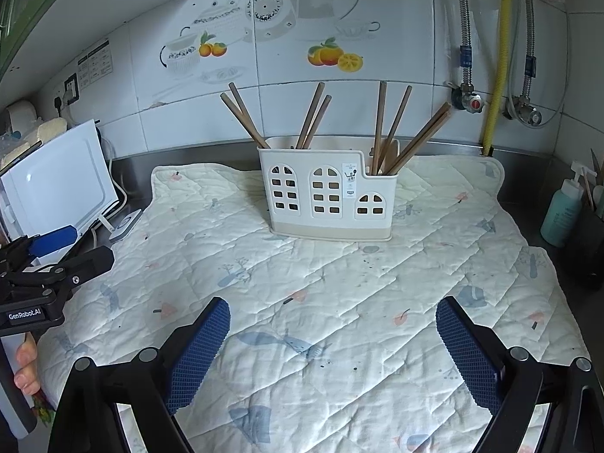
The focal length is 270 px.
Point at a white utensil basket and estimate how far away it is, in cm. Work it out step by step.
Pixel: (321, 190)
Endpoints: (264, 186), (395, 189)
Size in the image = √((395 - 264)² + (189 - 186)²) = 131 px
Physical size ≈ 18.7 cm
Distance = focal length × physical size / size in the image = 270 × 18.7 / 131 = 38.5 cm
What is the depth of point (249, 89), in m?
0.46
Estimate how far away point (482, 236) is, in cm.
39.3
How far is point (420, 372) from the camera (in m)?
0.22
